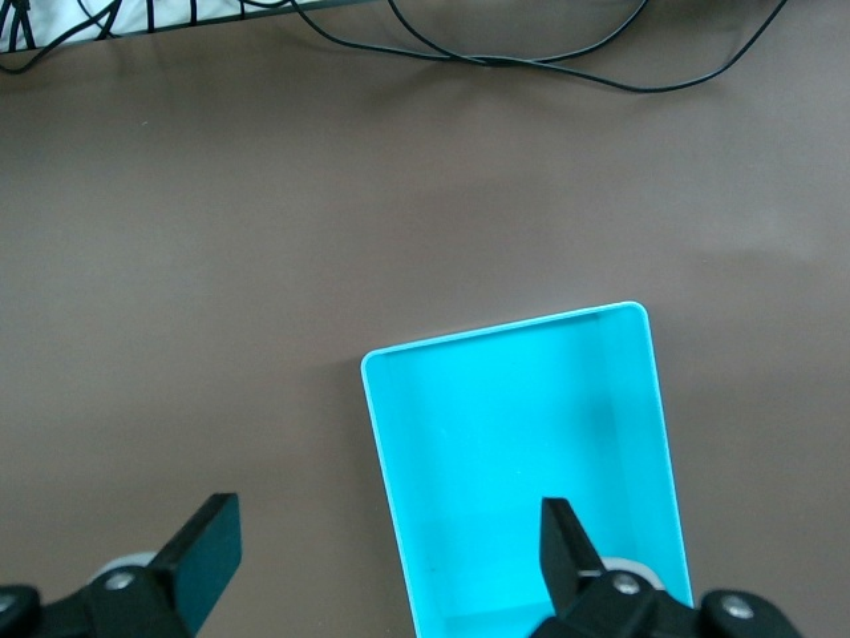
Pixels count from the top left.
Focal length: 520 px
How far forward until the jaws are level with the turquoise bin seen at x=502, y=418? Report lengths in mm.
approx. 354 millimeters
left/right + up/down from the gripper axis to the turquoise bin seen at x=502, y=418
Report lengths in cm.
right by 9.0 centimeters; down by 8.1 centimeters
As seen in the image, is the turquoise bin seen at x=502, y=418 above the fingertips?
yes
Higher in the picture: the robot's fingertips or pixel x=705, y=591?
the robot's fingertips
